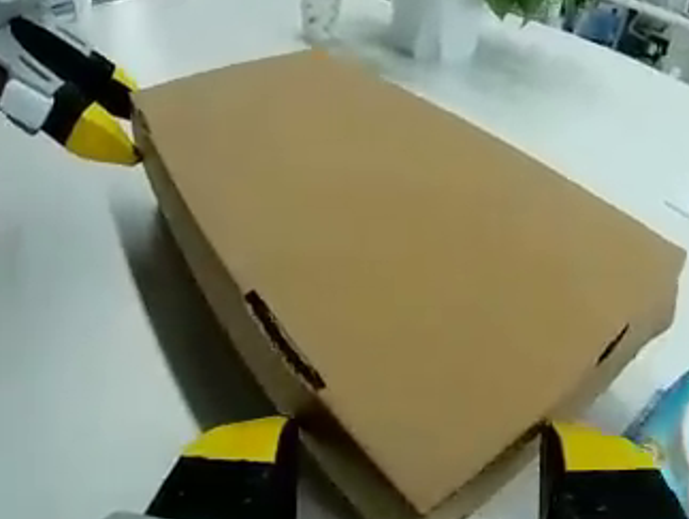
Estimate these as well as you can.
Is it the spot at (423, 357) or the spot at (303, 176) that's farther from the camera? Reply in plain English.
Of the spot at (423, 357) and the spot at (303, 176), the one with the larger depth is the spot at (303, 176).

Which is the closer of the two, the spot at (94, 28) or the spot at (75, 287)? Reply in plain English.
Of the spot at (94, 28) and the spot at (75, 287), the shallower in depth is the spot at (75, 287).

Of the spot at (348, 154) and the spot at (557, 406), which lies nearer to the camera? Reply in plain English.
The nearer to the camera, of the spot at (348, 154) and the spot at (557, 406), is the spot at (557, 406).

What's the z-distance of the spot at (598, 419) from the camera? Reply in plain English.
The spot at (598, 419) has a depth from the camera of 19.2 centimetres.

What's the straight distance from the spot at (348, 154) over to the spot at (303, 176)? Reply in plain English.
The real-world distance between the spot at (348, 154) and the spot at (303, 176) is approximately 2.3 centimetres.

